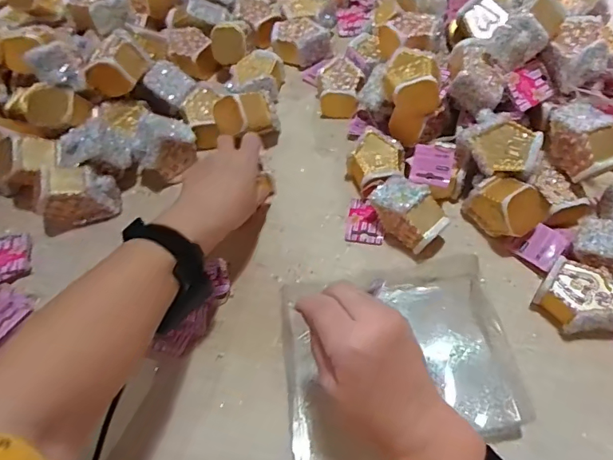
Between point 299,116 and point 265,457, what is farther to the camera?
point 299,116

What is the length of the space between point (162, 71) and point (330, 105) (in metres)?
0.23

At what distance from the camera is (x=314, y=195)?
57.2 cm

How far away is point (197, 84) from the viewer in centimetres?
63.5

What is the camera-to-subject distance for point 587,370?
1.400ft

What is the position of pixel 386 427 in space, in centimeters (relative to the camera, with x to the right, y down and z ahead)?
(5.2, 12.5, 28.8)

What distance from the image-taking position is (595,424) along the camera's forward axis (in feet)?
1.33

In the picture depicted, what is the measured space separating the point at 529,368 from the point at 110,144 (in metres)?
0.52

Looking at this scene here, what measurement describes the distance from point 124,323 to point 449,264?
334mm

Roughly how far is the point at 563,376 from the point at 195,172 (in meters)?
0.42

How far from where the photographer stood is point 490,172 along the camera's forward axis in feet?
1.59

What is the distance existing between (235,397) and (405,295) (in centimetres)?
20.2

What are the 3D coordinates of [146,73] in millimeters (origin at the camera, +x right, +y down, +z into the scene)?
(-205, -205, 628)

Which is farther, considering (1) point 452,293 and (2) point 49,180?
(2) point 49,180

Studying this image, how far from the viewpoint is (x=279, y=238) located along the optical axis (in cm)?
54.1

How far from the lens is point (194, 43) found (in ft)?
2.25

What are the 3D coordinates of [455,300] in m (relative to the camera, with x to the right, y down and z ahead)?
(0.165, 0.078, 0.486)

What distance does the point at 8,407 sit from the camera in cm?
28.8

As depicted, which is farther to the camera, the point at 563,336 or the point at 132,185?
the point at 132,185

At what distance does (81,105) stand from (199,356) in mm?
337

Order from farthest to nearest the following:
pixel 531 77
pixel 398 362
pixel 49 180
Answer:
pixel 49 180, pixel 531 77, pixel 398 362

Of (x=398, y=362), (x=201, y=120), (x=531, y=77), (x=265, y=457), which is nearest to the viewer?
(x=398, y=362)

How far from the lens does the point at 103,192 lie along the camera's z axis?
57.2cm
